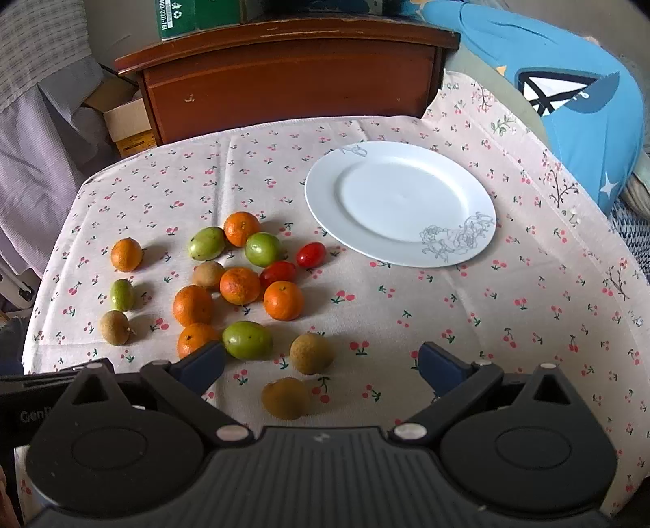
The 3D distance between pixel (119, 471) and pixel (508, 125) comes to 16.3 inches.
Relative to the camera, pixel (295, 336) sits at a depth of 8.5 inches.
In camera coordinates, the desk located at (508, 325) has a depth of 8.3 inches.
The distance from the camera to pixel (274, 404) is 6.5 inches.
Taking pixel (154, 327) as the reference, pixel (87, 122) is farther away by 7.0 inches.
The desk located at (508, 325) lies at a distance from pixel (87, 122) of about 27.9 inches.
